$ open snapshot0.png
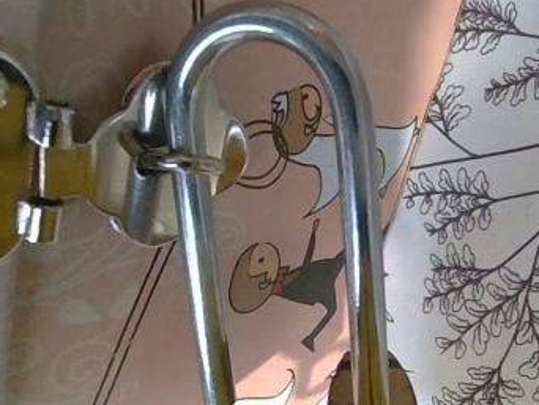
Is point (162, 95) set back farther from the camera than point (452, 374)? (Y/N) N
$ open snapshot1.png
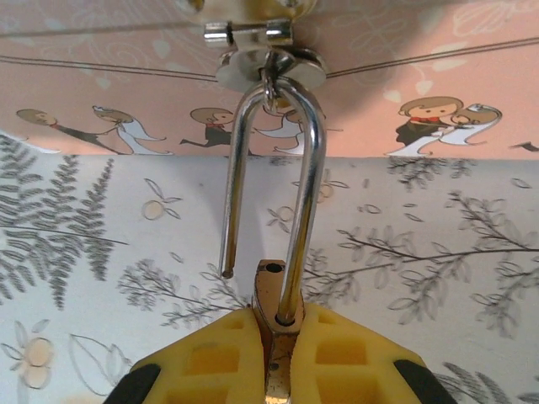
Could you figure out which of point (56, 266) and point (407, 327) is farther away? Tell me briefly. Looks like point (56, 266).
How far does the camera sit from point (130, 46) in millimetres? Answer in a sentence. It's roughly 73mm from the lens.
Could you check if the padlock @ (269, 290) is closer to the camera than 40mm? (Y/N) N
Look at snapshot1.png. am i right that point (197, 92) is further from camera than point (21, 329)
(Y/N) N
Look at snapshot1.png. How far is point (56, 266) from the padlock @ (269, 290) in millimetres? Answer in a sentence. I'd say 94mm.
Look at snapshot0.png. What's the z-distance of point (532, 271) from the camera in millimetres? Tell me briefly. Close to 97mm.
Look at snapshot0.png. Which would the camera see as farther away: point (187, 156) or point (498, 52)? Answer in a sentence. It's point (498, 52).
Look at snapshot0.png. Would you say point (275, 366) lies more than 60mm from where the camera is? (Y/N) Y
